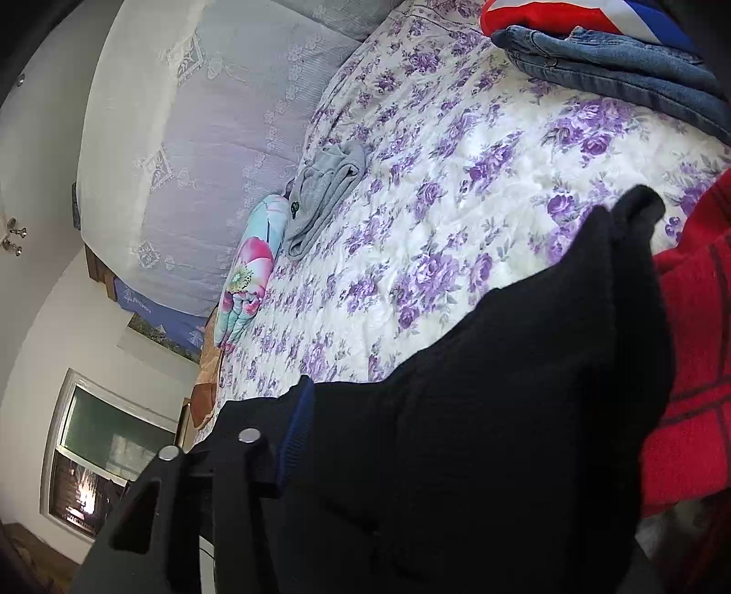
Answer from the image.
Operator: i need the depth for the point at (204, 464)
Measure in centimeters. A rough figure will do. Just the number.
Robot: 6
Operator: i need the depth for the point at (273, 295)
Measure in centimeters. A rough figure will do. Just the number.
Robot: 65
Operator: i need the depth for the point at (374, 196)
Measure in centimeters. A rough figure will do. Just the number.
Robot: 35
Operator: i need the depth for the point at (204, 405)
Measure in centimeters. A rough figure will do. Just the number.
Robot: 91
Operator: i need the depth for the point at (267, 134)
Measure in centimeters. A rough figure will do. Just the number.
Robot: 71
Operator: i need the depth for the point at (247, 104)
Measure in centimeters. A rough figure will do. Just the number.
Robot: 62
